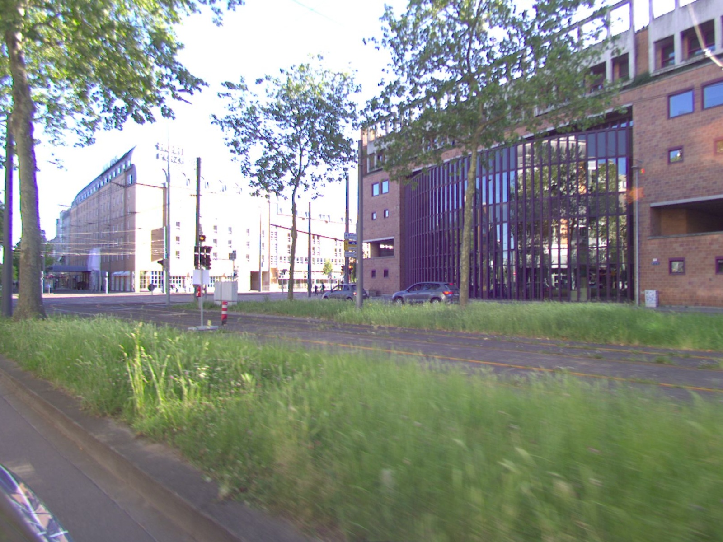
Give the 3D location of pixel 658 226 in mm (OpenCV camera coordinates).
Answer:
(19115, -2753, 28228)

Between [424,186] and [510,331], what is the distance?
31.2 meters

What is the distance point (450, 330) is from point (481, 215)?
24.2 meters

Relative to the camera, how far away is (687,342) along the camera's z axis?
9.31 metres

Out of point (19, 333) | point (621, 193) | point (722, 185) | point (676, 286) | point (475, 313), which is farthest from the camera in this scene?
point (621, 193)

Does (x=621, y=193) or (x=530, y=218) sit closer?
(x=621, y=193)

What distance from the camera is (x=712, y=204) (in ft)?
90.4

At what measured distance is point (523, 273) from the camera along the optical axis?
32525 millimetres

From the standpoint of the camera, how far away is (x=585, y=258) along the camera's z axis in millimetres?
32552

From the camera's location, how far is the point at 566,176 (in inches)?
1214

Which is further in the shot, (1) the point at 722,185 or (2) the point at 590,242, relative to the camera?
(2) the point at 590,242

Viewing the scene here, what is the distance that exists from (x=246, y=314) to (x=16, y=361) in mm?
13709

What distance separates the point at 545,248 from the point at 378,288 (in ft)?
76.1

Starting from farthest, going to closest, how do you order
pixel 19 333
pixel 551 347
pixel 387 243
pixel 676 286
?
pixel 387 243 > pixel 676 286 > pixel 19 333 > pixel 551 347

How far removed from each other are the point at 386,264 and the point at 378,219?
539cm

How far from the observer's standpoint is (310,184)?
88.3ft

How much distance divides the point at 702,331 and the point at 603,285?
22.2 metres

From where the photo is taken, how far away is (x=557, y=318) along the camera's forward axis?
11.7 meters

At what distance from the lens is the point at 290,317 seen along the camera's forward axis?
18936 mm

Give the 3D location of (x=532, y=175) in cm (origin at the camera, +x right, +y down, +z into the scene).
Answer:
(1246, -679, 3225)

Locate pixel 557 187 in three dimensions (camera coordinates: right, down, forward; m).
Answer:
(13.83, -5.69, 31.13)

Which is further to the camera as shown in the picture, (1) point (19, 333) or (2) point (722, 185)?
(2) point (722, 185)

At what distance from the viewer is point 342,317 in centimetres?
1712
